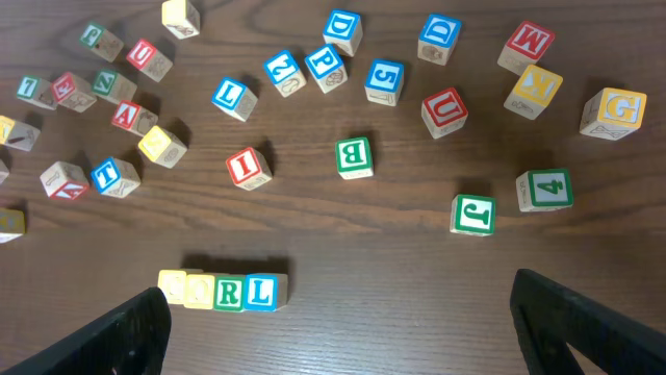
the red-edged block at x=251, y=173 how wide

35 mm

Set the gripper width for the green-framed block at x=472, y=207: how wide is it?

33 mm

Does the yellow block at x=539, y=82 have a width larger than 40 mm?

No

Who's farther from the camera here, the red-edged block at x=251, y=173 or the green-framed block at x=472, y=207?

The red-edged block

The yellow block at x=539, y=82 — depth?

284 mm

